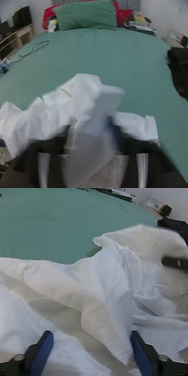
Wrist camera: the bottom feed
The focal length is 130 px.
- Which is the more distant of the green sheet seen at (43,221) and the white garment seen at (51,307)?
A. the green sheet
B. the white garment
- A.
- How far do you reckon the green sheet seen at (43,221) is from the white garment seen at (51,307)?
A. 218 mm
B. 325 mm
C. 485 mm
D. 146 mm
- A.
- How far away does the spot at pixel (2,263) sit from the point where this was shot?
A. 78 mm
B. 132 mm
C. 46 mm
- B.
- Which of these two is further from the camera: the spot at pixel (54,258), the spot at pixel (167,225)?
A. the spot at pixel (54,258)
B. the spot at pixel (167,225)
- B.
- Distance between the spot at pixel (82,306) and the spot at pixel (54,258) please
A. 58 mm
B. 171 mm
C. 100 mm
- C.
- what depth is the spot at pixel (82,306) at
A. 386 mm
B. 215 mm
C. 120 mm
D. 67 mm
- C.
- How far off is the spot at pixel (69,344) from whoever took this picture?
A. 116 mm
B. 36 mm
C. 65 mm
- A.
